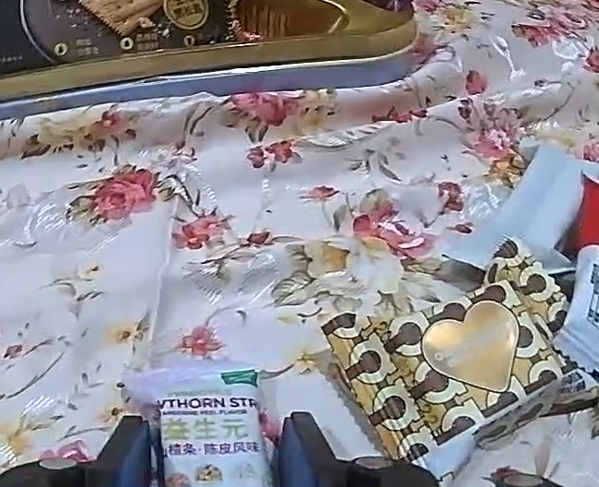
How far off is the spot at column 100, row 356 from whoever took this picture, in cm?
Somewhere near 18.4 centimeters.
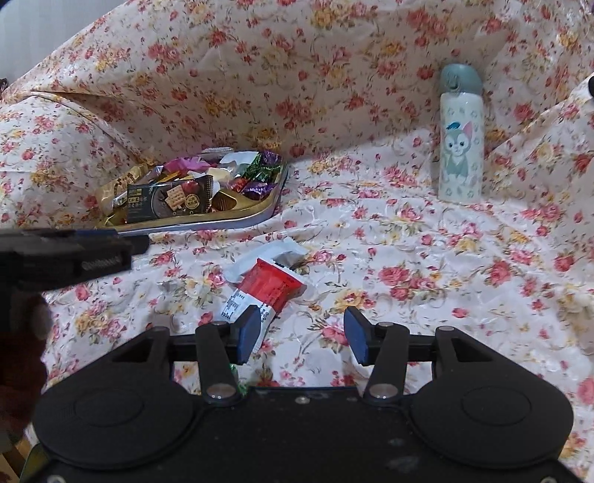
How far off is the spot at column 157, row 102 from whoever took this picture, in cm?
Somewhere near 39.1 centimeters.
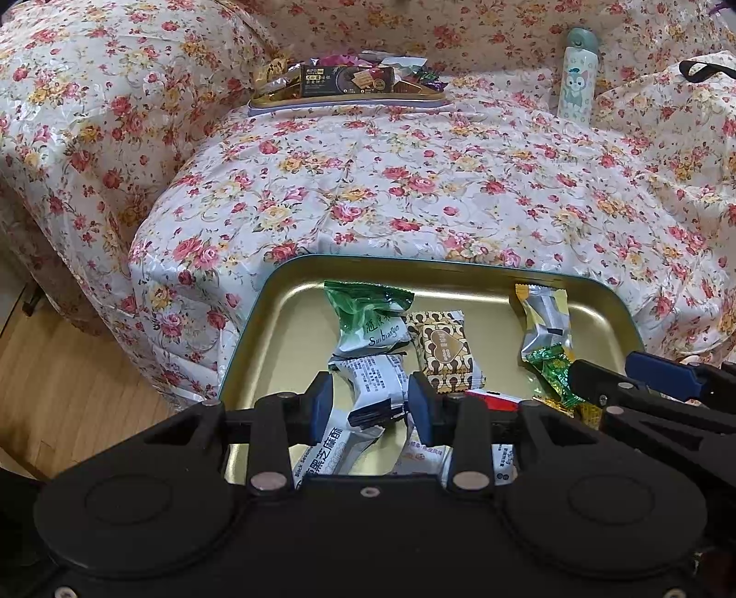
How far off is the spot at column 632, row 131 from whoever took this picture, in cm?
Somewhere near 42.2 centimeters.
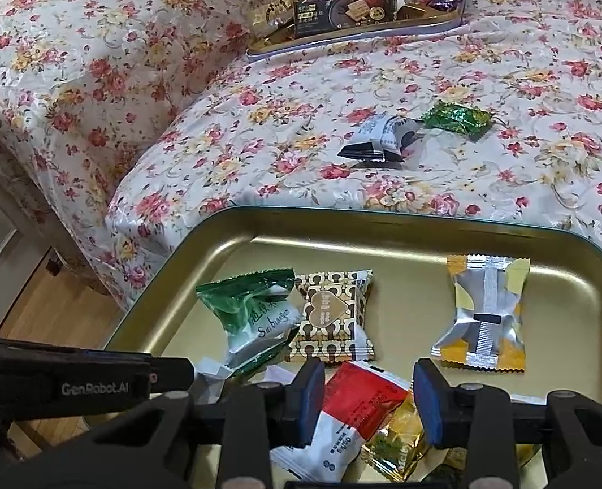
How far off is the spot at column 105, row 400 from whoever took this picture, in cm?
Somewhere near 13.6 centimeters.
